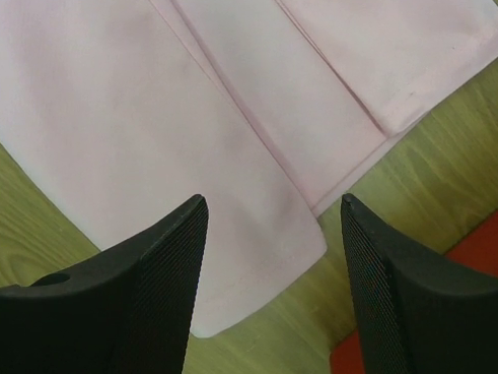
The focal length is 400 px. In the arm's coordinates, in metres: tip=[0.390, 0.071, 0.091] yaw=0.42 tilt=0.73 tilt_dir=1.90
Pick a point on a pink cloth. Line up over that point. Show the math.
Pink cloth: at (146, 70)
Where the gripper would land: (266, 168)
Error right in the image ≈ -0.061 m
Error up in the image ≈ 0.054 m
Image right, in the arm's axes = (cos(yaw), sin(yaw)) = (cos(0.42), sin(0.42)) = (0.913, 0.408)
Image up, in the arm's axes = (-sin(yaw), cos(yaw)) = (-0.408, 0.913)
Move = error right × image right + error up × image up = -0.061 × (0.913, 0.408) + 0.054 × (-0.408, 0.913) = (-0.078, 0.024) m
Goal = tip + move = (0.390, 0.071) + (-0.078, 0.024) = (0.312, 0.095) m
Distance to move = √((-0.078)² + 0.024²) = 0.082 m
Lined up already (within 0.02 m)? 0.082 ≥ 0.02, so no
